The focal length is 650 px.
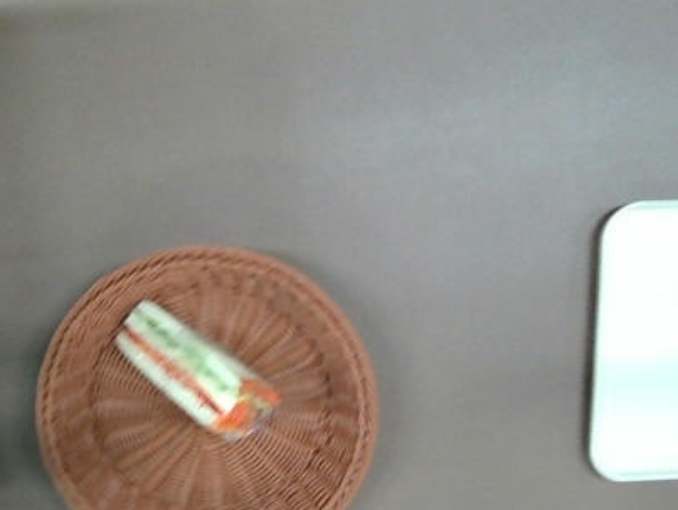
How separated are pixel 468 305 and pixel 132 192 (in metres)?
0.325

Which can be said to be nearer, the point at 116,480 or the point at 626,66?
the point at 116,480

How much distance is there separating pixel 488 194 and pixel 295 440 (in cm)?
28.6

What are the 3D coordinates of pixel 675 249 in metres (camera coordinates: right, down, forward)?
(0.306, -0.003, 0.633)

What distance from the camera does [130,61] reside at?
57.4 cm

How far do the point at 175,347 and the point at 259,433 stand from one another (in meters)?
0.131

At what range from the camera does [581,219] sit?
0.626m

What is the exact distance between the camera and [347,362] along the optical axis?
57.7 centimetres

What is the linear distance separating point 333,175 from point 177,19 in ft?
0.628

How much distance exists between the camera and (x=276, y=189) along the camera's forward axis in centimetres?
59.5

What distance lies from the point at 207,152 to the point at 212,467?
0.289 metres

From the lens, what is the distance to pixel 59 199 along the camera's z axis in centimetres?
57.3

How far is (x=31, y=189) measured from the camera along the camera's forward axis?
569 millimetres

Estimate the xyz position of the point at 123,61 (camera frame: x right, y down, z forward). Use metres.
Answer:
(-0.189, -0.169, 0.573)

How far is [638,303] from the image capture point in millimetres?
633

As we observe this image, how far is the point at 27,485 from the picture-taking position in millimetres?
582

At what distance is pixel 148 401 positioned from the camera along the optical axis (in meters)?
0.577

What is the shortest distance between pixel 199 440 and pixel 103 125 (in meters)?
0.298

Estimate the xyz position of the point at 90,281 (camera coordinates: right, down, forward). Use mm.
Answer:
(-228, 24, 579)

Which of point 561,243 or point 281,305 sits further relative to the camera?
point 561,243
